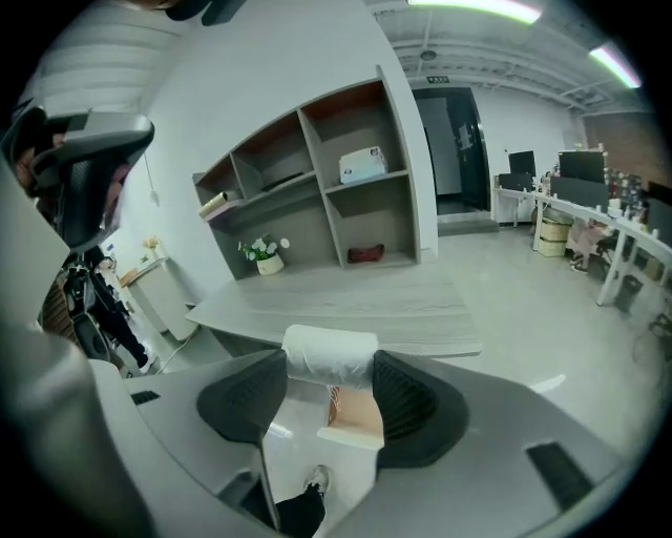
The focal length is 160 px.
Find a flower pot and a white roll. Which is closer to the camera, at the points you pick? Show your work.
Flower pot: pixel (269, 266), depth ≈ 69.1 cm
White roll: pixel (332, 357), depth ≈ 9.3 cm
Comparison: 9.3 < 69.1
Closer to the camera: white roll
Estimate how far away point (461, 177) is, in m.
2.480
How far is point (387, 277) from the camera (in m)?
0.427
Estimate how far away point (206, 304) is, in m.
0.598
